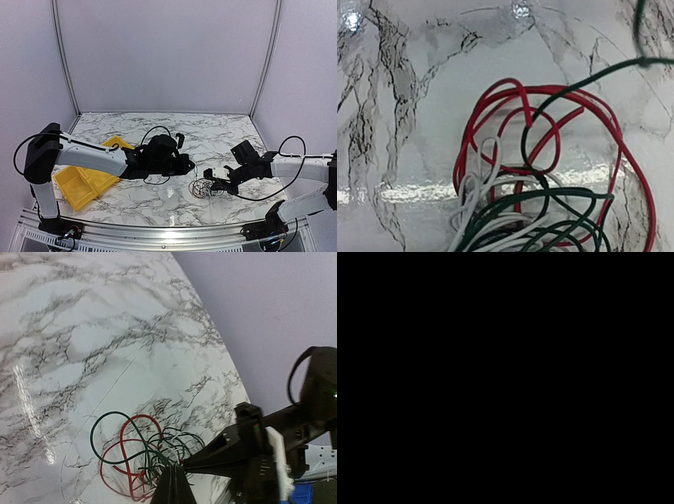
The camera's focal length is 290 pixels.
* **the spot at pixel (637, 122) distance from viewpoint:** 0.15 m.
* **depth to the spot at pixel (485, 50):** 0.16 m.
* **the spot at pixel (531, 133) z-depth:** 0.15 m.
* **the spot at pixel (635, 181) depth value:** 0.14 m.
